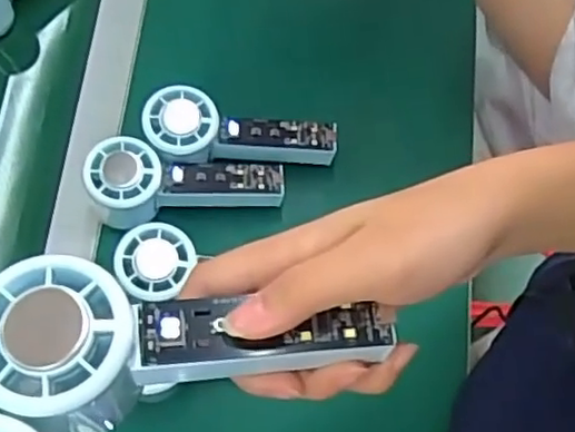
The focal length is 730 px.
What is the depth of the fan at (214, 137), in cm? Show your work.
Opposite edges: (140, 123), (337, 129)
Physical size: about 15.6 cm
Size in pixels = sqrt((337 - 140)^2 + (129 - 123)^2) = 197 px
Distance = focal length * physical size / size in pixels = 730 * 15.6 / 197 = 57.8 cm
